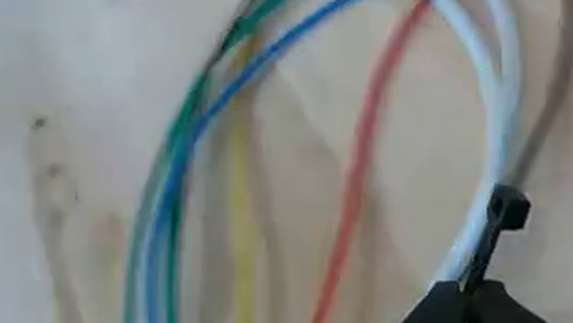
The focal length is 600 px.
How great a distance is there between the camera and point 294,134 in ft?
0.649

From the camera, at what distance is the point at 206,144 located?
0.693 feet

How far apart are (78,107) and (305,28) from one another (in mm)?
94

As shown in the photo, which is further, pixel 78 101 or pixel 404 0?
pixel 78 101

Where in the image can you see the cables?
(243, 200)

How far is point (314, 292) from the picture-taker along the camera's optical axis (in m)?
0.166

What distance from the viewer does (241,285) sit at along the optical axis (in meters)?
0.177

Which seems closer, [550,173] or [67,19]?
[550,173]

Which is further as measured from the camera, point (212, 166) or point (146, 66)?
point (146, 66)

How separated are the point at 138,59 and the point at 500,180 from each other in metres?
0.152

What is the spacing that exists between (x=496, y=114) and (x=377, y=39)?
5.4 cm

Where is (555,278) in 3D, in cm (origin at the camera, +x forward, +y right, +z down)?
(13.9, 6.7, 2.9)

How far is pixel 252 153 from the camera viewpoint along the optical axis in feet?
0.659

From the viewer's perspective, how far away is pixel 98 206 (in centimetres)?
21.6

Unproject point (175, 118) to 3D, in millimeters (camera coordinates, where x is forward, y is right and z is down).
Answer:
(224, -38, -15)

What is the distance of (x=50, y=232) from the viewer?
0.219 metres

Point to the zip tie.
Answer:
(491,237)

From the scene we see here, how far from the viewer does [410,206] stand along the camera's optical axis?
0.167m

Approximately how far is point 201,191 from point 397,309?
79 mm
